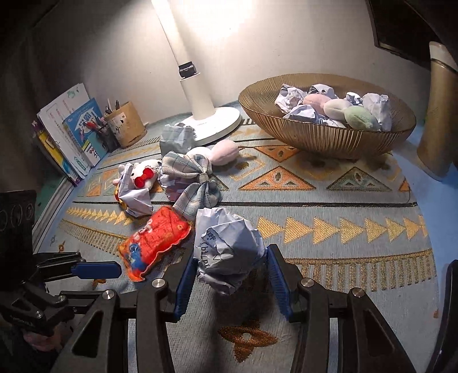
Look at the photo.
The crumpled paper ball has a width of 4.3 cm.
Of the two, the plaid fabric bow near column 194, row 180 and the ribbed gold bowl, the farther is the plaid fabric bow.
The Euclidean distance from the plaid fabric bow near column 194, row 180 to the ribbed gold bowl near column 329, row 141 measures 14.0 cm.
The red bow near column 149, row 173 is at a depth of 23.1 cm.
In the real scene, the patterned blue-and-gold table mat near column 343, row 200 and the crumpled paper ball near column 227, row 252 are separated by 13.7 cm, point to point.
